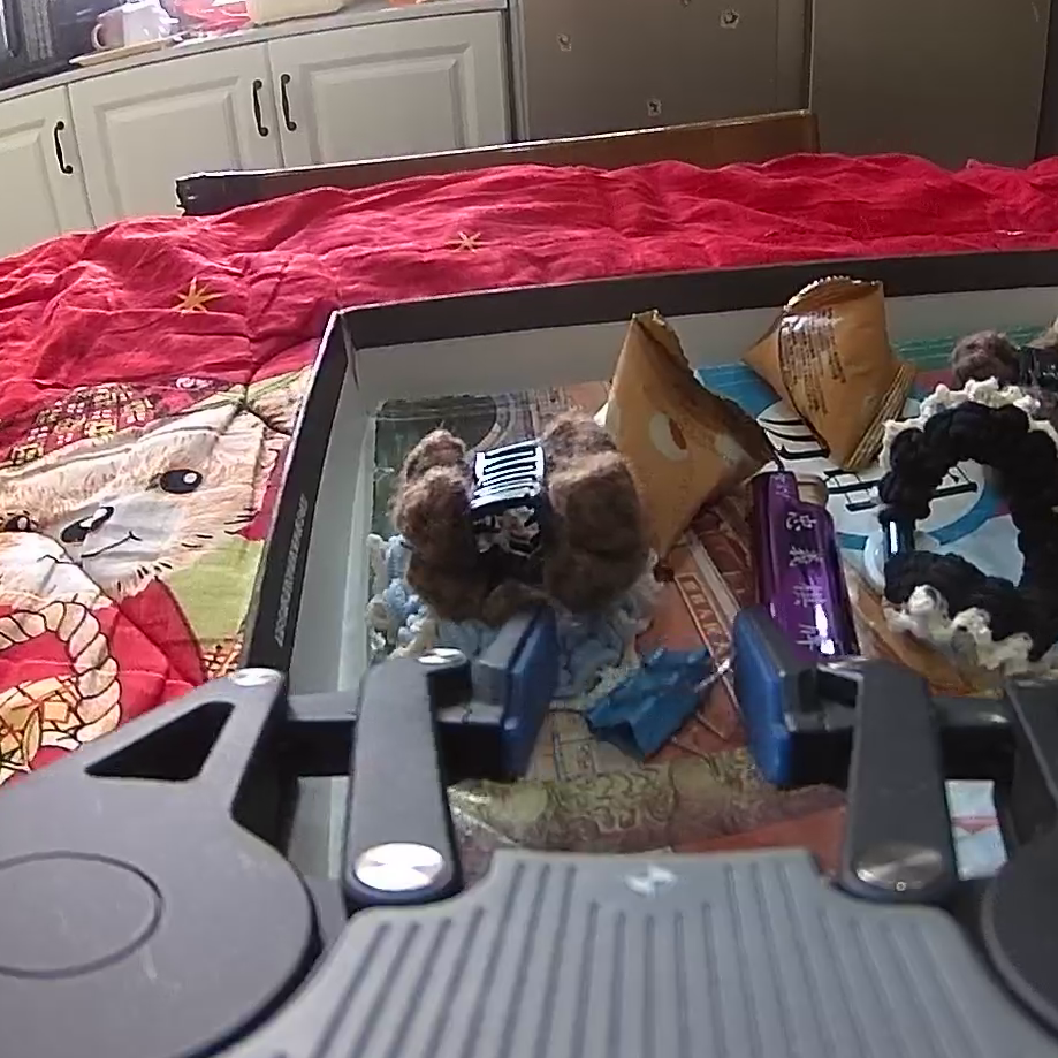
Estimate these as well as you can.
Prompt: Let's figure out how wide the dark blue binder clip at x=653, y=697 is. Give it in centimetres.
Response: 1.5

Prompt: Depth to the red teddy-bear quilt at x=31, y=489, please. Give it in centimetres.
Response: 24.0

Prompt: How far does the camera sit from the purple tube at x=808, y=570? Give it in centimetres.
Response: 19.1

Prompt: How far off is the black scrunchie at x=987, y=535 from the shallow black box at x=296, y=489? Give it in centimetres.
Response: 17.8

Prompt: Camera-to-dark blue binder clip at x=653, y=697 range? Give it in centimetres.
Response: 16.9

